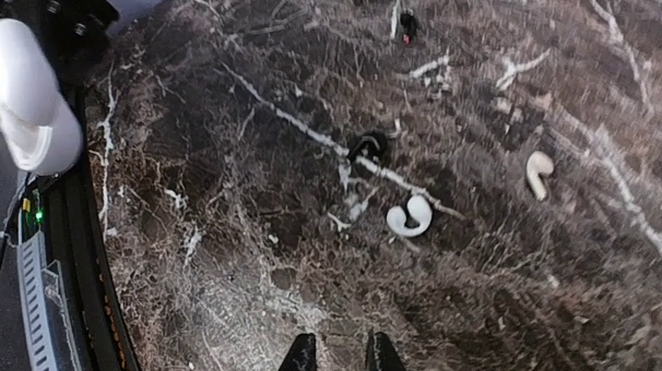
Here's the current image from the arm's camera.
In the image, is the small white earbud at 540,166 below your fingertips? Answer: No.
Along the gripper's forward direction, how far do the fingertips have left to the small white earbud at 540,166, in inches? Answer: About 5.3 in along the axis.
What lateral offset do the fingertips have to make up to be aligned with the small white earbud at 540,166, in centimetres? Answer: 13.0 cm right to line up with the small white earbud at 540,166.
